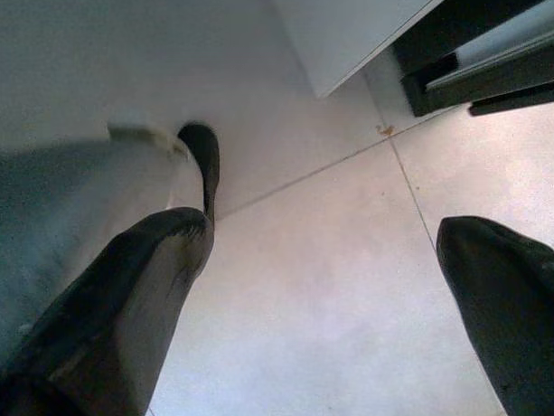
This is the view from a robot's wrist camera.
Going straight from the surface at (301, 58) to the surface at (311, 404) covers 61.2 centimetres.
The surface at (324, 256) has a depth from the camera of 63.7 centimetres.
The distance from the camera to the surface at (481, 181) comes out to 62.5 centimetres.
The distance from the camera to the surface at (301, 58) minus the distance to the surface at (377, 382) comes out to -8.9 centimetres.
